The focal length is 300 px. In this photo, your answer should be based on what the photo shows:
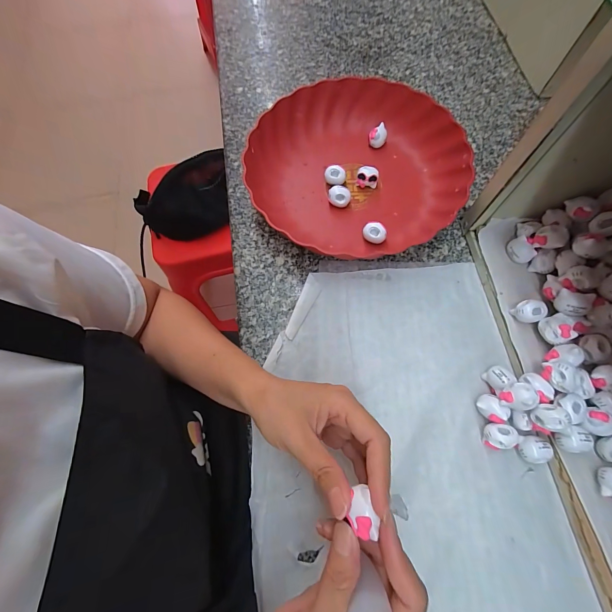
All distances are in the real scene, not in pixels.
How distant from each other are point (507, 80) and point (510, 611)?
60.3 cm

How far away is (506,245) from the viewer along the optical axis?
0.314m

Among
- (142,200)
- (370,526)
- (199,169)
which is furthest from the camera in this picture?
(142,200)

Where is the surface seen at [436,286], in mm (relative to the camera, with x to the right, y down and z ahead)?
(138, -21, 318)

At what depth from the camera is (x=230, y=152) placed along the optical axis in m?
0.403

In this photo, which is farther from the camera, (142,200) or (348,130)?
(142,200)

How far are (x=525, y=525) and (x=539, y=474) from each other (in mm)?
43

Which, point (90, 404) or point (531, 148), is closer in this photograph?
point (90, 404)

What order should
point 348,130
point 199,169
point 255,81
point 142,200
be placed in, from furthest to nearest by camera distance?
point 142,200 → point 199,169 → point 255,81 → point 348,130

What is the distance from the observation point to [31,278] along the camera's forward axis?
0.174 metres

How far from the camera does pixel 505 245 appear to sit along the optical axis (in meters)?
0.315

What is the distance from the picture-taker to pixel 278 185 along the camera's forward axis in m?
0.379

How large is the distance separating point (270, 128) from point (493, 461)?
0.421 metres

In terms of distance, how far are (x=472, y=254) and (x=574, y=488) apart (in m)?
0.225

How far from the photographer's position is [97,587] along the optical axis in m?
0.173

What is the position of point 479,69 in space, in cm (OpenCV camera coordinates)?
(25.3, -34.6, 44.0)

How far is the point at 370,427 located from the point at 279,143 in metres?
0.347

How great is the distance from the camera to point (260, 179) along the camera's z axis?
1.164 ft

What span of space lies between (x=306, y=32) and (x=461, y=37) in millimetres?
244

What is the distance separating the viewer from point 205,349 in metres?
0.275

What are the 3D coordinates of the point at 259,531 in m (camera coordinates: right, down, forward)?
(-0.039, 0.190, 0.254)

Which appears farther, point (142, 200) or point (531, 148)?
point (142, 200)

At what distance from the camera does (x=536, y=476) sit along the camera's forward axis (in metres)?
0.256
